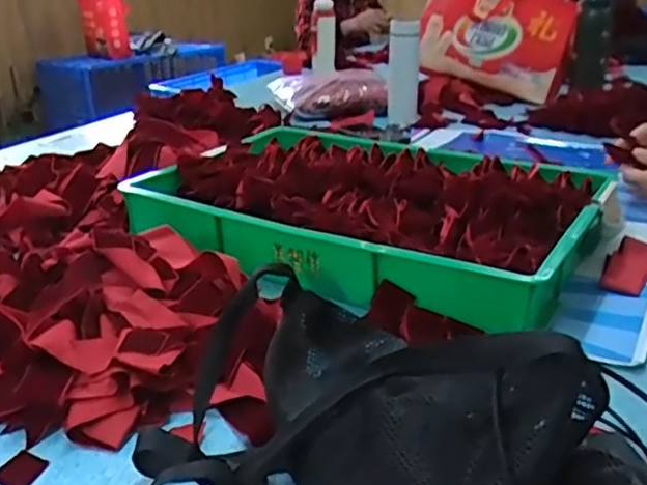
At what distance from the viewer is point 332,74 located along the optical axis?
6.733 ft

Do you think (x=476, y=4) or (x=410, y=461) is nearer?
(x=410, y=461)

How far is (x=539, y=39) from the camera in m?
1.65

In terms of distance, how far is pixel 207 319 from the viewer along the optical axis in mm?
607

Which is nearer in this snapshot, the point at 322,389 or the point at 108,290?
the point at 322,389

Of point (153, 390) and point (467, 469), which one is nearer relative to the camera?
point (467, 469)

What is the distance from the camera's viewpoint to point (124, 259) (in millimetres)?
647

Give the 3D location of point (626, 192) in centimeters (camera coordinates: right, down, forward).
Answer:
(43.3, -7.2, 95.0)

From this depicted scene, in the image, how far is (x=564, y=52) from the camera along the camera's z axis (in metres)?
1.81

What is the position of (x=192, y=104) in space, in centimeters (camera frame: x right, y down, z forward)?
(-26.9, -28.4, 135.8)

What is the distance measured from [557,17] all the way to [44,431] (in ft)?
4.62

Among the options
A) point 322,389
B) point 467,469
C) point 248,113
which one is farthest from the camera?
point 248,113

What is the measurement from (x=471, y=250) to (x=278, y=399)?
13.66 inches

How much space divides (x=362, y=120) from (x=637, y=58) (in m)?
0.91

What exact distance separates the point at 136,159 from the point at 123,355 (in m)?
0.49

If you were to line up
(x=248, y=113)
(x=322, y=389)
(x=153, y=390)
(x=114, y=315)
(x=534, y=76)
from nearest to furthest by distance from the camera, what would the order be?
1. (x=322, y=389)
2. (x=153, y=390)
3. (x=114, y=315)
4. (x=248, y=113)
5. (x=534, y=76)

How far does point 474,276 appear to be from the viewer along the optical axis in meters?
0.61

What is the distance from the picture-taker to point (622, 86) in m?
1.65

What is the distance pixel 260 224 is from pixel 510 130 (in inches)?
30.93

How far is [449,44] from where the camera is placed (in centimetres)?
177.3

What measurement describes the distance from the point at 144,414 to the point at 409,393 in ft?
0.78

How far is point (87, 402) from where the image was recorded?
542mm

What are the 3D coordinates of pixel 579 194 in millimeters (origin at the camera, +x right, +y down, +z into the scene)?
(313, -59, 814)
